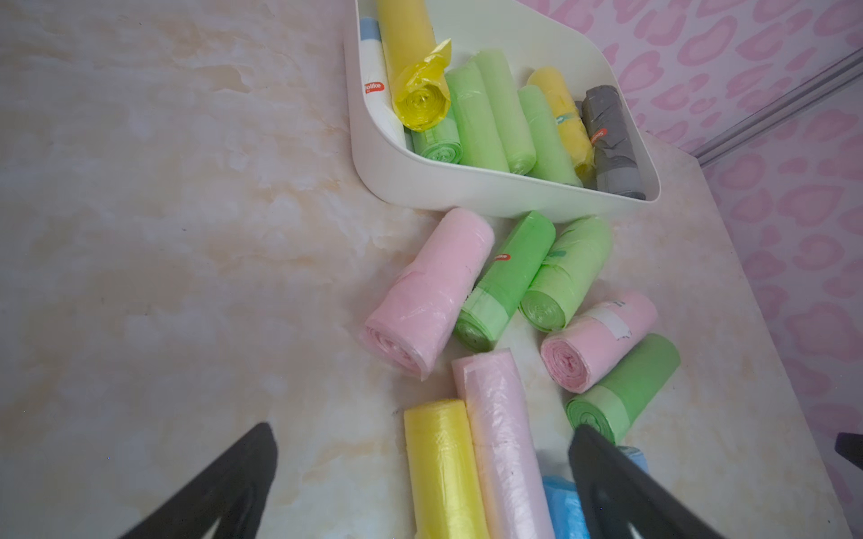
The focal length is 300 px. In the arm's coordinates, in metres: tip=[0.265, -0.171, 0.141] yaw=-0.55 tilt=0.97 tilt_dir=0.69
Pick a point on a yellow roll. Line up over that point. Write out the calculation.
Yellow roll: pixel (439, 467)
Spot straight below the gripper: (340, 426)
Gap right in the picture ≈ 0.052 m
Gap up in the picture ≈ -0.020 m
Picture right, in the arm's axes = (cos(yaw), sin(yaw)) = (cos(-0.55), sin(-0.55)) = (0.853, -0.523)
Picture up, in the arm's axes = (-sin(yaw), cos(yaw)) = (0.523, 0.853)
Move = gap right · picture right + gap up · picture up = 0.052 · (0.853, -0.523) + (-0.020) · (0.523, 0.853) = (0.034, -0.044) m
Goal = tip + move = (0.265, -0.171) + (0.034, -0.044) = (0.299, -0.215) m
Distance to move = √(0.034² + (-0.044)²) = 0.056 m
Lined up before the move (within 0.02 m)? 0.056 ≥ 0.02, so no
